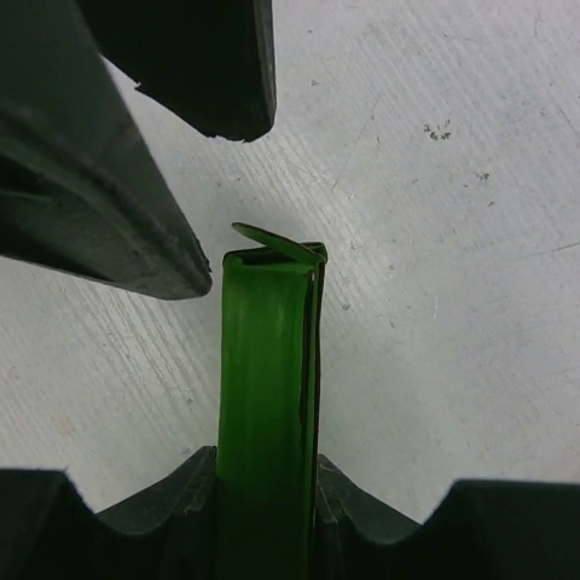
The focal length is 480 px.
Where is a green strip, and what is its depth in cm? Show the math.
Location: (273, 283)
Edge pixels: (221, 401), (316, 405)
Size in the image = √((316 - 221)² + (405 - 401)²) = 95 px
Real size ≈ 2.2 cm
Distance = focal length × real size / size in the image = 480 × 2.2 / 95 = 11.1 cm
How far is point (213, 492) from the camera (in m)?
0.106
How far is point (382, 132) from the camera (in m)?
0.199
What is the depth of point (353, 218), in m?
0.198
